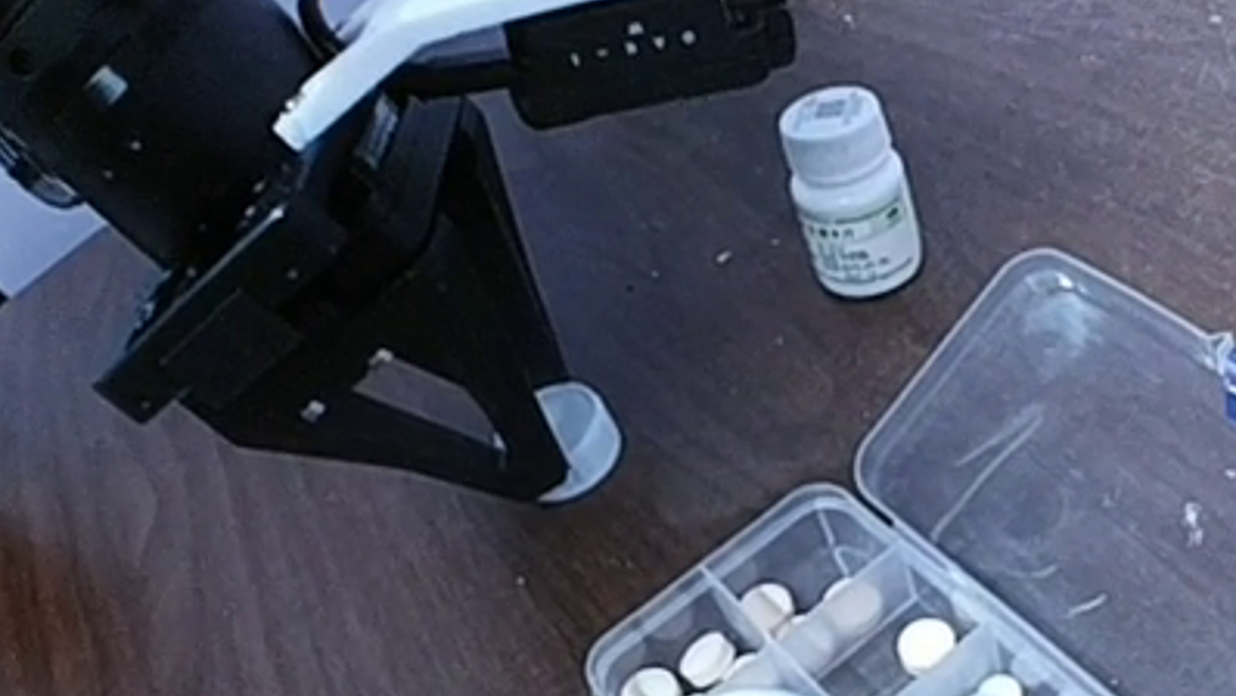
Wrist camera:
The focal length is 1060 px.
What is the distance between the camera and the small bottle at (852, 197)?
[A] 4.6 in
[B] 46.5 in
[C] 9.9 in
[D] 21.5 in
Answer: C
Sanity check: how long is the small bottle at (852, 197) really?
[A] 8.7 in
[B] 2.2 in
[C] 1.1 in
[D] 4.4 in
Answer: B
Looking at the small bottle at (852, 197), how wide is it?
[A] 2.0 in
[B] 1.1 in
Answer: B
